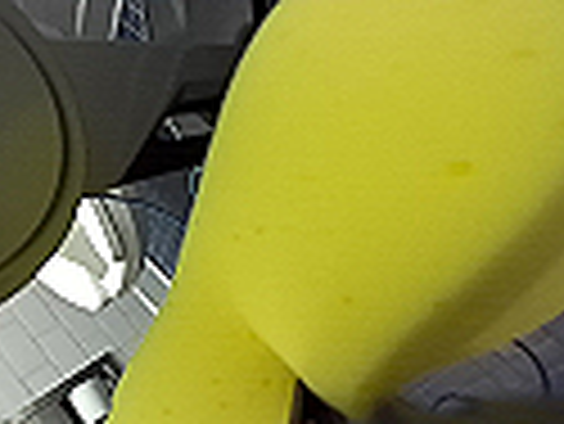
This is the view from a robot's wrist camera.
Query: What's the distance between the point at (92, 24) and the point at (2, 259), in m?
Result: 1.089
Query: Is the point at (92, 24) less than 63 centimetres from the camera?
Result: No
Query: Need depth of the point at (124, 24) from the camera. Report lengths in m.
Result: 1.022
